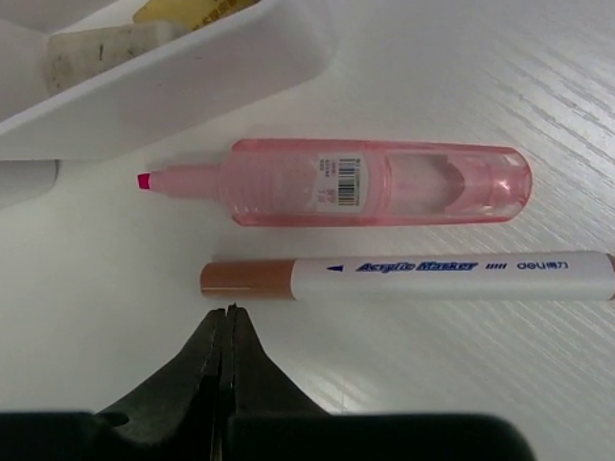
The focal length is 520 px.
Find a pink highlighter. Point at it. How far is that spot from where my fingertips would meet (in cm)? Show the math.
Where the fingertips would meet: at (228, 319), depth ≈ 14.9 cm
Pink highlighter: at (274, 181), depth ≈ 15.1 cm
Forward = object depth - fingertip depth = 15.1 - 14.9 = 0.2 cm
Right of the fingertips ≈ 1.3 cm
Down from the fingertips ≈ -4.0 cm
Distance = sqrt(forward^2 + right^2 + down^2) = sqrt(0.2^2 + 1.3^2 + (-4.0)^2) = 4.2 cm
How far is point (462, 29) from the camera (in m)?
0.143
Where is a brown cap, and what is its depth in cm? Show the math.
Pixel: (239, 280)
Opposite edges: (201, 279), (290, 279)
Span in the image = 290 - 201 = 89 px
Real span ≈ 2.9 cm
Distance = focal length * real span / span in the image = 520 * 2.9 / 89 = 16.9 cm
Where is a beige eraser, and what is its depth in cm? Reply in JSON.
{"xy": [79, 57], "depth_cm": 15.2}
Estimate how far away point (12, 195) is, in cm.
17.2
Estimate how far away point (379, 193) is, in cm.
14.4
